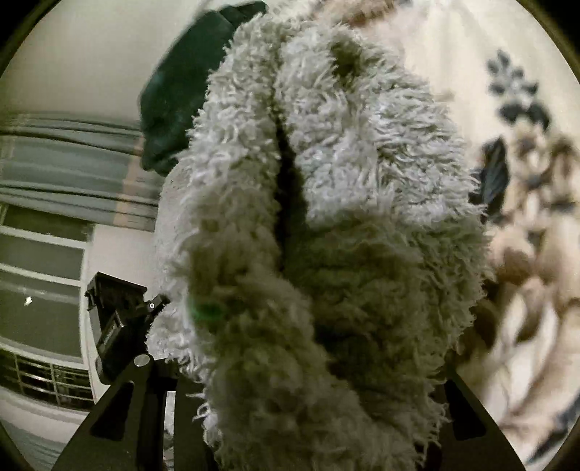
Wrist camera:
(1) Estimate the distance between the camera and point (145, 228). Use centimeters. Return JSON.
Solution: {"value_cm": 127.3}
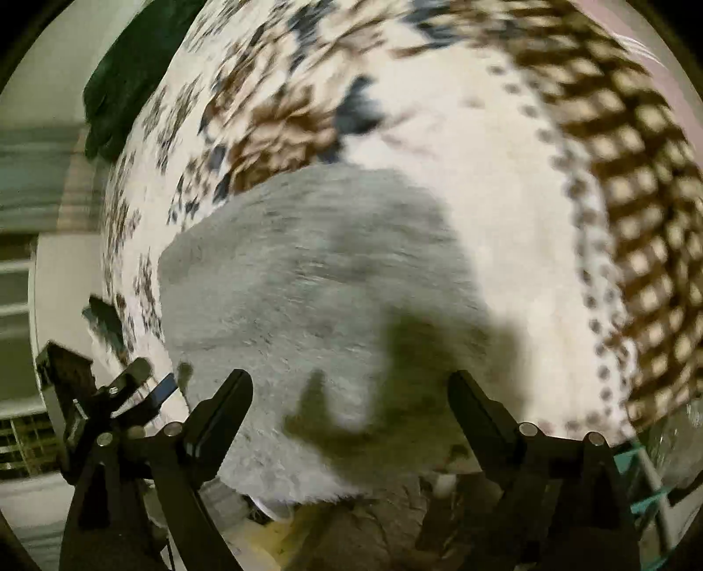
(2) Estimate the distance between the camera and point (229, 396). Use centimeters. Return JSON.
Solution: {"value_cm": 8.6}
